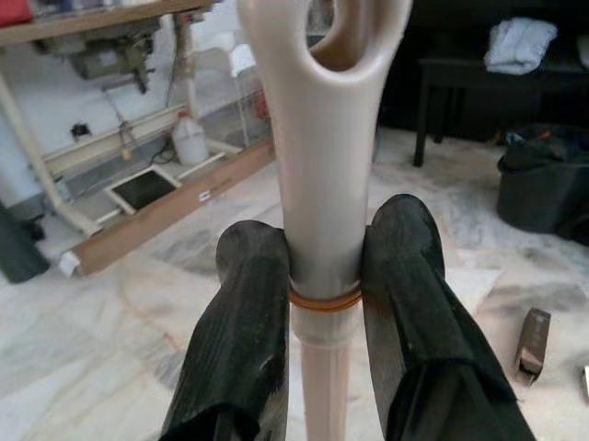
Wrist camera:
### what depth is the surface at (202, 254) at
approx. 1283mm

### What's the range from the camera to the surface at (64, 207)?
approx. 1478mm

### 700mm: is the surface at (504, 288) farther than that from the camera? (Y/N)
Y

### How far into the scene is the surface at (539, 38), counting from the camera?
approx. 1195mm

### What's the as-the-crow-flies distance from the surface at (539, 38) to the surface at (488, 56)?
approx. 160mm

